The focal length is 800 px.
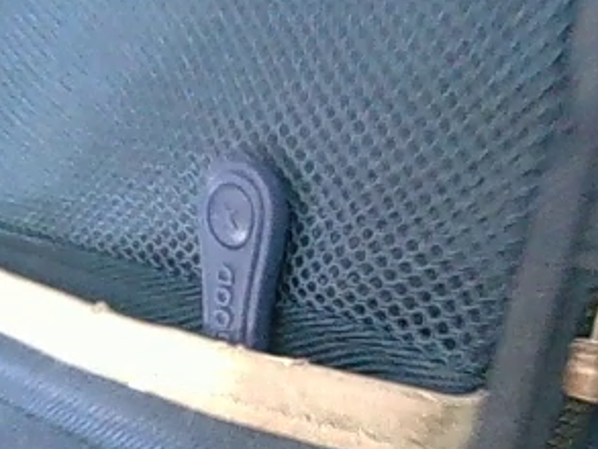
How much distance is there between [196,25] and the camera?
0.123 metres

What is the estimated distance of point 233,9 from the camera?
0.388 feet

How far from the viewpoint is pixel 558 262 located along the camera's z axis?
0.323ft

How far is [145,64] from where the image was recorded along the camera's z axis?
0.131 meters

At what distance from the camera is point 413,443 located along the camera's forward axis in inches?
4.27

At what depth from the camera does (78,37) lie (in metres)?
0.142

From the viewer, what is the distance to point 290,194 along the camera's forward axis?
0.117 meters

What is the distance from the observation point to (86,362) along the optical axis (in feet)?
0.481

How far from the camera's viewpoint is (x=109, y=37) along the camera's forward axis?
5.37 inches
